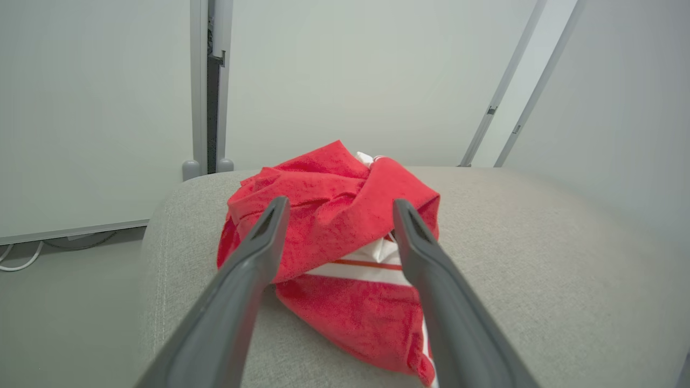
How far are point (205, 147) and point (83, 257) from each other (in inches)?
15.67

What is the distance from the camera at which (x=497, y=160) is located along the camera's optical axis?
106.3cm

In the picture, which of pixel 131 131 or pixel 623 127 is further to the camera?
pixel 623 127

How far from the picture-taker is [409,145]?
101.8 centimetres

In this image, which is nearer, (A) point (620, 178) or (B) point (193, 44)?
(B) point (193, 44)

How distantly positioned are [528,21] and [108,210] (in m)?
1.463

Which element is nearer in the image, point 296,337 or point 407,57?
point 296,337

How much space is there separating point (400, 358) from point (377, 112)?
786mm

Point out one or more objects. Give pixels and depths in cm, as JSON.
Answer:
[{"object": "clothing", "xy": [323, 177], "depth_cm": 18.6}]

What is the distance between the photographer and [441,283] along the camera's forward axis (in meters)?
0.070

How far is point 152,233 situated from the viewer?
322 millimetres

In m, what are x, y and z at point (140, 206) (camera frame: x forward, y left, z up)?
(0.628, 0.493, -0.036)

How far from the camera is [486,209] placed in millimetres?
429

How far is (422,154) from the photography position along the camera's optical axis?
3.568ft

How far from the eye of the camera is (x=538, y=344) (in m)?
0.226

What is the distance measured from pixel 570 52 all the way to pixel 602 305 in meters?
0.864

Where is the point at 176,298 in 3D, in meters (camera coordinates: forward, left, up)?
(0.227, 0.147, -0.094)

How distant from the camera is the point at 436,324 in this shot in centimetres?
6.5
